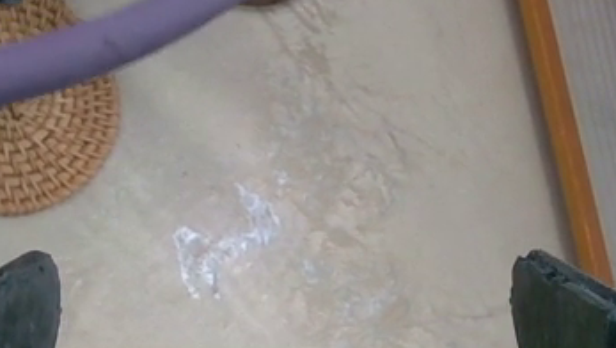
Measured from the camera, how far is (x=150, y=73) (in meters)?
0.356

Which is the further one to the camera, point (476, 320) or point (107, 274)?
point (476, 320)

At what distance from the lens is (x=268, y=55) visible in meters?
0.391

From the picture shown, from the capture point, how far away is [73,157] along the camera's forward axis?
328 mm

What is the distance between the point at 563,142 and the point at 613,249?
0.287 ft

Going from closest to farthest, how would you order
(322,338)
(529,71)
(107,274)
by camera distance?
(107,274)
(322,338)
(529,71)

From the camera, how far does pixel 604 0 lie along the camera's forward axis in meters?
0.527

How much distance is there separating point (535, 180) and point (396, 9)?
0.443 feet

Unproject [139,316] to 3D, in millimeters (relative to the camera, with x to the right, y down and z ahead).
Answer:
(-74, 63, 336)

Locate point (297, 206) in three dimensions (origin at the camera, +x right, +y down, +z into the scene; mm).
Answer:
(-6, 17, 385)

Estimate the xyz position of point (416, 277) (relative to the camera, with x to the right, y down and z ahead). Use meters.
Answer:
(0.058, 0.056, 0.416)

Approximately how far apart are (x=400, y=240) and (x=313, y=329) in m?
0.071

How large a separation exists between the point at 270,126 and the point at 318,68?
1.77 inches

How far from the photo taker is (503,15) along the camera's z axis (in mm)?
481

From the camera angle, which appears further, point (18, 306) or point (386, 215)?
point (386, 215)

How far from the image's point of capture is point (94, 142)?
0.334 m

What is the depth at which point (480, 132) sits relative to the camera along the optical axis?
0.455 meters

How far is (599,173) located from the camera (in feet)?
1.633

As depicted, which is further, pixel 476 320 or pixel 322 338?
pixel 476 320

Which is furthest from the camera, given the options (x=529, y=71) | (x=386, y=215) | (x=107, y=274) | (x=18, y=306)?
(x=529, y=71)

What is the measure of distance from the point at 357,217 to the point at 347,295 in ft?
0.134

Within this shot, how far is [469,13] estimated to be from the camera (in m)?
0.466

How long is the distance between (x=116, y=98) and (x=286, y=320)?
13.2 centimetres
